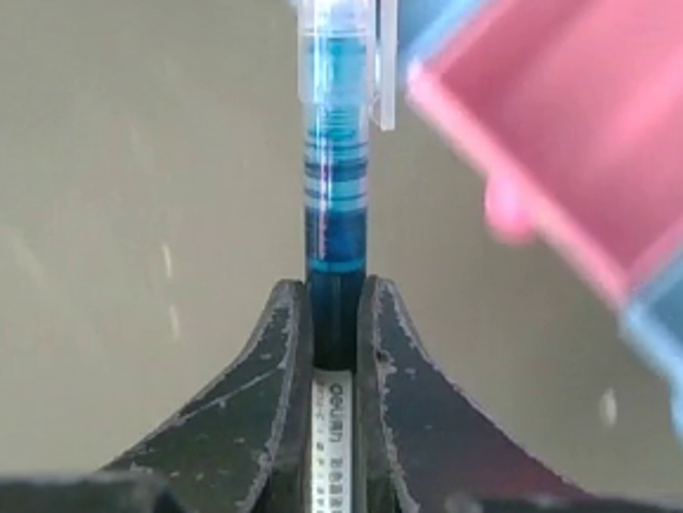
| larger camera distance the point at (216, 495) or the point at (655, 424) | the point at (655, 424) |
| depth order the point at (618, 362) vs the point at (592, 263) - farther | the point at (618, 362) |
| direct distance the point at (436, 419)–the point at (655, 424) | 21.5 cm |
